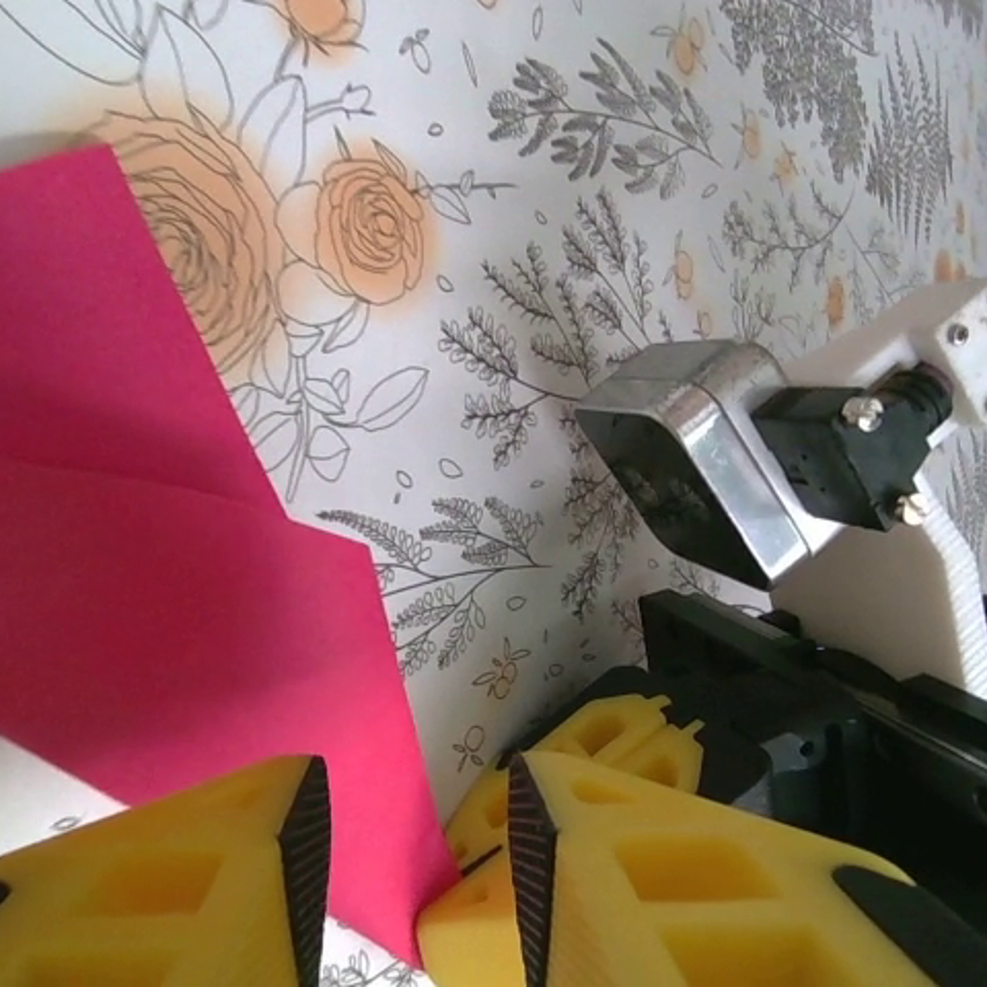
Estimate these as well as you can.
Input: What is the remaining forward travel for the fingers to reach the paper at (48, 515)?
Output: 23 mm
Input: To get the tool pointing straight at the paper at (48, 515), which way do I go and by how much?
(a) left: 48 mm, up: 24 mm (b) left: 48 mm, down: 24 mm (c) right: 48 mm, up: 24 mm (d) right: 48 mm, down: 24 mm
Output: a
